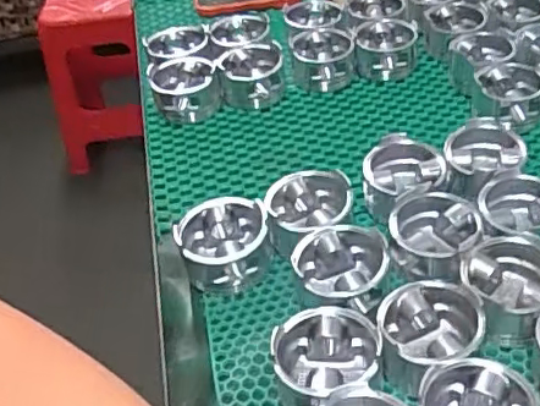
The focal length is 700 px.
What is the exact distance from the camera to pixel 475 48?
845 mm

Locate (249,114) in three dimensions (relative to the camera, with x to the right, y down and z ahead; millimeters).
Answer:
(-24, -106, 835)

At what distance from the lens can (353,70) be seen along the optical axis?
0.85m

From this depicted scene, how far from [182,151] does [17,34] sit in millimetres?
1781

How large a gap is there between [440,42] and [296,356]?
501mm

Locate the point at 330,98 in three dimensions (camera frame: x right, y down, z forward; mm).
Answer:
(74, -129, 849)

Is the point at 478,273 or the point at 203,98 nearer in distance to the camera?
the point at 478,273

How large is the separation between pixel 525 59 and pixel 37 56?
6.338 ft

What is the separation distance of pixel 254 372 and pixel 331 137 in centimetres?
32.9

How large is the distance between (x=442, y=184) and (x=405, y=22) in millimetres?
330

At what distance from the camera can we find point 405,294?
544 millimetres

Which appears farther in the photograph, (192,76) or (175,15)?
(175,15)

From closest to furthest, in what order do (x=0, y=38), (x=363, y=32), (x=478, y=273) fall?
(x=478, y=273)
(x=363, y=32)
(x=0, y=38)

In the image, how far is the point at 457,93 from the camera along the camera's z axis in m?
0.82

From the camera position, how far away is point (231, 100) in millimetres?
839

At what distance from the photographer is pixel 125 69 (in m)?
2.21

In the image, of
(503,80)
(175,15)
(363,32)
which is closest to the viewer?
(503,80)

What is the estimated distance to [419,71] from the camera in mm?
862

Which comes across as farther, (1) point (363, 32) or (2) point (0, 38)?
(2) point (0, 38)

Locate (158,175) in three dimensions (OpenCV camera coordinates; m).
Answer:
(-0.124, -0.031, 0.790)

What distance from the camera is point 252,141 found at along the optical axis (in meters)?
0.80

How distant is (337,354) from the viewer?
0.54 meters

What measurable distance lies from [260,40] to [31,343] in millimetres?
640
